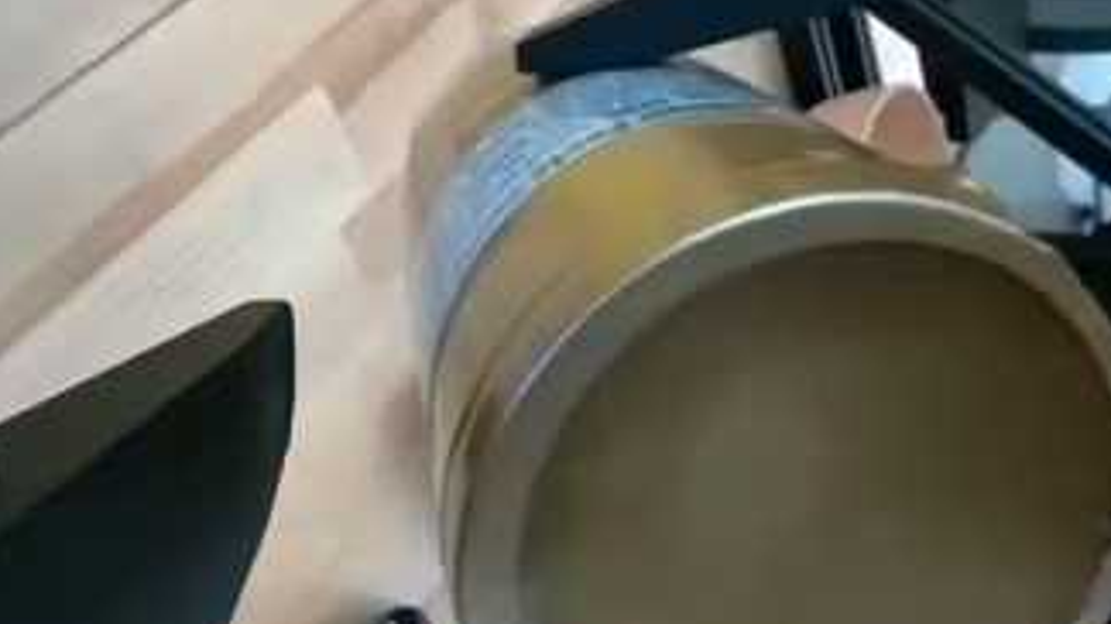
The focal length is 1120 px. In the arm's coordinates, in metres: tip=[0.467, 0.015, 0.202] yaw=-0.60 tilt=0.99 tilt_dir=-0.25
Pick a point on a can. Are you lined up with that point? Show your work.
Can: pixel (786, 420)
Going straight down, the gripper lands at: (698, 344)
Error right in the picture ≈ -0.011 m (measured in the arm's xy plane; from this camera angle, the point appears right of the landing spot)
Error up in the picture ≈ -0.002 m
Picture right, in the arm's axes = (cos(yaw), sin(yaw)) = (cos(-0.60), sin(-0.60)) = (0.825, -0.565)
Picture up, in the arm's axes = (-sin(yaw), cos(yaw)) = (0.565, 0.825)
Move = error right × picture right + error up × picture up = -0.011 × (0.825, -0.565) + (-0.002) × (0.565, 0.825) = (-0.010, 0.005) m
Goal = tip + move = (0.467, 0.015) + (-0.010, 0.005) = (0.457, 0.020) m
Length of the move = √((-0.010)² + 0.005²) = 0.011 m
Lined up (within 0.02 m)? 0.011 < 0.02, so yes
